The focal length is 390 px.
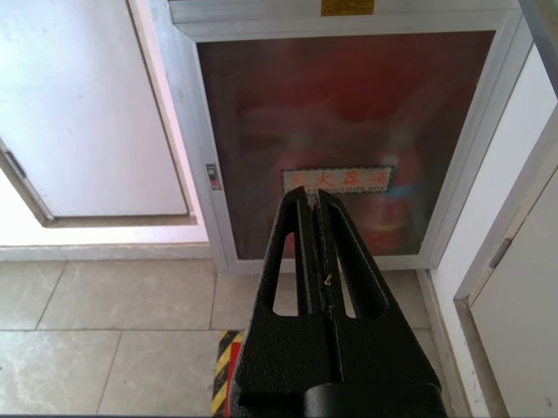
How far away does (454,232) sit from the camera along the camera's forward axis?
1.088 meters

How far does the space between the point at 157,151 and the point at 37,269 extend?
74.8cm

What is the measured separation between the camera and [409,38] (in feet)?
2.361

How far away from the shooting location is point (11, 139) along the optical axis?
1.153m

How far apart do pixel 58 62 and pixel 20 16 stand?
0.392 ft

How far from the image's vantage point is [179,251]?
145.5cm

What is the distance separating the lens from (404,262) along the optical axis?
1200mm

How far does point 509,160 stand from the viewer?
805 mm

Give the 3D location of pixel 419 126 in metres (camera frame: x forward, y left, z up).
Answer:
(0.855, -0.310, 0.182)

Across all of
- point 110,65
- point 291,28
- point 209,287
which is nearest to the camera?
point 291,28

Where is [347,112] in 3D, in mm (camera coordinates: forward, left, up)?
(833, -146, 207)

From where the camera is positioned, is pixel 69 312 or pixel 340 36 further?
pixel 69 312

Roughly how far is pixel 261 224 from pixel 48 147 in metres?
0.694

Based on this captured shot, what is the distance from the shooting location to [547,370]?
71.5 cm

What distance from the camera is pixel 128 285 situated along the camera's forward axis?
1.410 meters

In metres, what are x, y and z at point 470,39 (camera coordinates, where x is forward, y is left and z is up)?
(0.720, -0.356, 0.316)

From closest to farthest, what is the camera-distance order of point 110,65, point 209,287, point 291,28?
point 291,28
point 110,65
point 209,287

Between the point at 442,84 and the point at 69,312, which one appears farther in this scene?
the point at 69,312

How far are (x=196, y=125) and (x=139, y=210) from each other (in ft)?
2.046

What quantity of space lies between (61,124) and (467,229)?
116.2 cm

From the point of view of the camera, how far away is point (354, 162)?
3.042 feet

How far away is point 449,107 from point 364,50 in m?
0.234

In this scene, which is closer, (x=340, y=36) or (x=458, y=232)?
(x=340, y=36)
